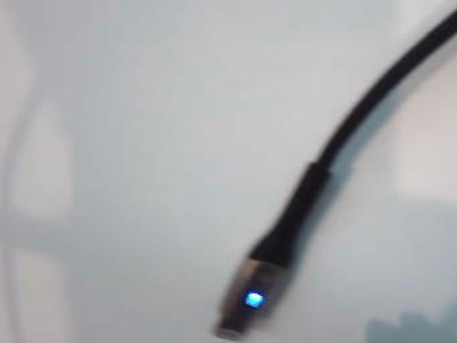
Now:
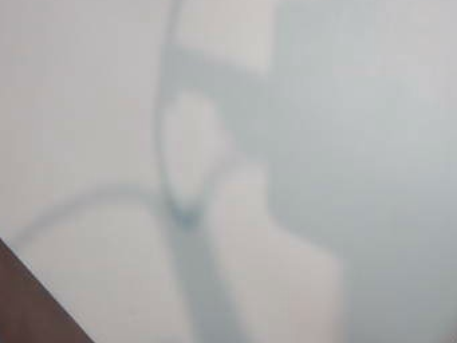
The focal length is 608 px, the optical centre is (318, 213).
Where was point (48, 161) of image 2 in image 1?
out of view
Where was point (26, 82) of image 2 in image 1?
out of view
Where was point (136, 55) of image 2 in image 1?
out of view
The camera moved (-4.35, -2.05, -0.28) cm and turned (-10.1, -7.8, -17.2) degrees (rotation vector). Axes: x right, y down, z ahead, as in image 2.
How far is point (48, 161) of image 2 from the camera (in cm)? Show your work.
Match in image 1: out of view, so can't triangulate
Estimated depth: about 25.0 cm
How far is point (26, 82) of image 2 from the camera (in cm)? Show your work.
Match in image 1: out of view, so can't triangulate
Estimated depth: about 24.6 cm
